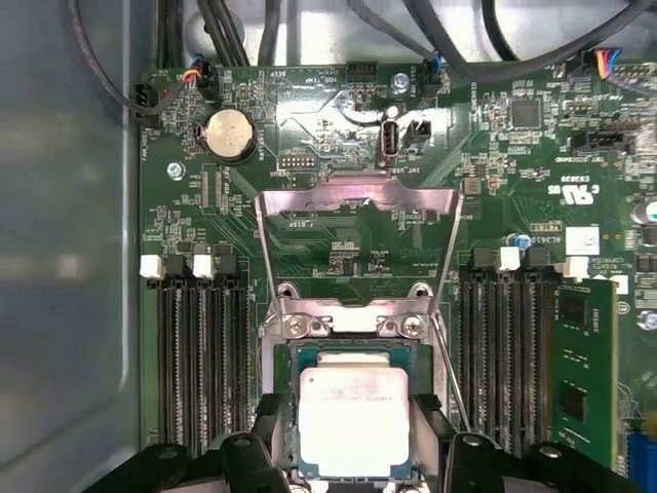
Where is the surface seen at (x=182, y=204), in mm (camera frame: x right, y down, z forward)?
(-61, -19, 171)

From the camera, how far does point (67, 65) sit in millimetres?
131

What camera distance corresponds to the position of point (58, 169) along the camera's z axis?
0.416ft

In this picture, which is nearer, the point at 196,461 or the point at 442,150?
the point at 196,461

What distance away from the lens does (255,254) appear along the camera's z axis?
0.557 feet

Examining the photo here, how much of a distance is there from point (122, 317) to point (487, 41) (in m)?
0.196

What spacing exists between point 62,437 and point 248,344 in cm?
6.9

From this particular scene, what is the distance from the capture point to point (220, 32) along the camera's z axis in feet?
0.594

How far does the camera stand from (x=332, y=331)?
164mm

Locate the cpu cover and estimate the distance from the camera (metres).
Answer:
(359, 189), 0.168 metres

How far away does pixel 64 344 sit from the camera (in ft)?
0.424

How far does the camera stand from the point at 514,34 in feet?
0.591

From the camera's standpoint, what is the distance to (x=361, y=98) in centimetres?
16.9

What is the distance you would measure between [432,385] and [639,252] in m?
0.100

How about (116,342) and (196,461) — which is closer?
(196,461)

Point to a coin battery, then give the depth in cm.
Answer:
(231, 135), 16.5 cm

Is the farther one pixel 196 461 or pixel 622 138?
pixel 622 138

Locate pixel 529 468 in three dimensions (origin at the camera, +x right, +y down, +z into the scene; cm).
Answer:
(5.1, 5.5, 10.2)

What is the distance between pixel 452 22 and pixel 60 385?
0.210 metres
